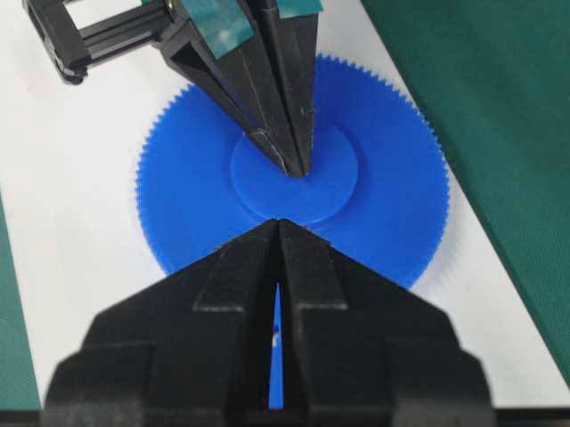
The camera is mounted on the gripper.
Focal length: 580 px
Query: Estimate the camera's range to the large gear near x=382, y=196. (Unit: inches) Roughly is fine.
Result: 11 inches
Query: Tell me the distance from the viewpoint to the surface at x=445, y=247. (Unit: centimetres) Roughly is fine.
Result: 29 centimetres
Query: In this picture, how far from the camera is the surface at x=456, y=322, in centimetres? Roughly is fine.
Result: 28 centimetres
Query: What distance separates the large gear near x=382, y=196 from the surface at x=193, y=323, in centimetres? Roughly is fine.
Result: 22 centimetres
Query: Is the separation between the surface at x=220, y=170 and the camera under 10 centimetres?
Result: No
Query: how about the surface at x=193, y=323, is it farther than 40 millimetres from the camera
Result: Yes
